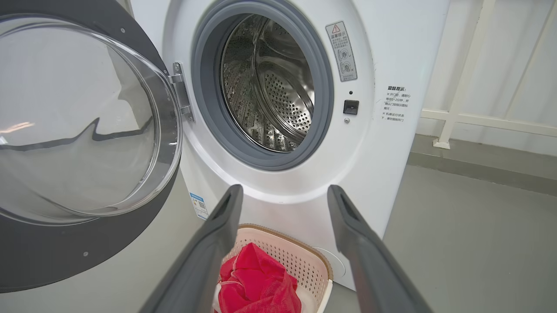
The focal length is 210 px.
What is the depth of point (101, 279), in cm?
58.0
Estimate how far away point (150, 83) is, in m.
0.430
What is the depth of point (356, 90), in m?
0.316
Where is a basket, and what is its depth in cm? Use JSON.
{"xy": [306, 264], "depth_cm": 48.0}
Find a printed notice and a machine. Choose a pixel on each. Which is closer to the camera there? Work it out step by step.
Printed notice: at (337, 33), depth ≈ 29.3 cm
Machine: at (290, 78), depth ≈ 71.5 cm
Depths: 29.3 < 71.5
Closer to the camera: printed notice
